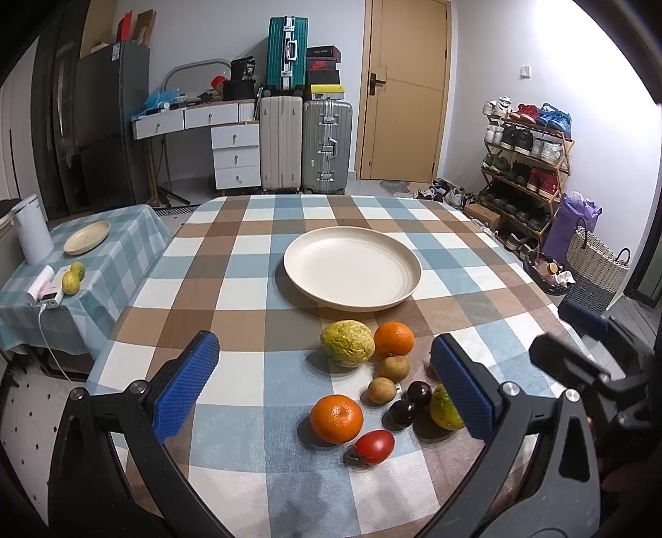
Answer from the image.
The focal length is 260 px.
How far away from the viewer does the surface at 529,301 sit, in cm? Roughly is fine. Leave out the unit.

33

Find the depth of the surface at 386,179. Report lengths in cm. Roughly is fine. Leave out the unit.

252

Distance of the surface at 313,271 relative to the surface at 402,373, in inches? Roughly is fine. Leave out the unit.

8

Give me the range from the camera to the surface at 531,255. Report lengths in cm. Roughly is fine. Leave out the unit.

79

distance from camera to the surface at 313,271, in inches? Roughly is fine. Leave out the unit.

15

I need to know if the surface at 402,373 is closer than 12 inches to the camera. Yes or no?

Yes

